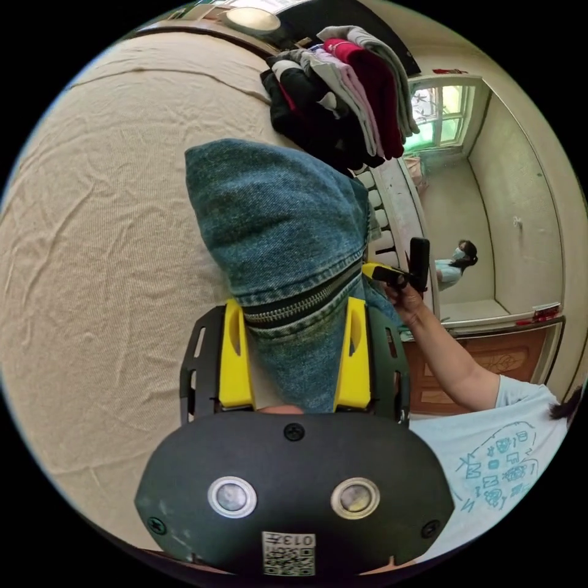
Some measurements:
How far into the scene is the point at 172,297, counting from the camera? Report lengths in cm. About 14.0 centimetres
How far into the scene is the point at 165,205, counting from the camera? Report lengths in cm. About 13.3 centimetres
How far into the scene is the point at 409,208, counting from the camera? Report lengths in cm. About 94.9 centimetres
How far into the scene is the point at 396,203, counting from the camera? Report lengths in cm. About 99.3 centimetres
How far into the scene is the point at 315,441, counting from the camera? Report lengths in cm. About 4.3 centimetres
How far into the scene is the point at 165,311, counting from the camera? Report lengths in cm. About 13.4 centimetres
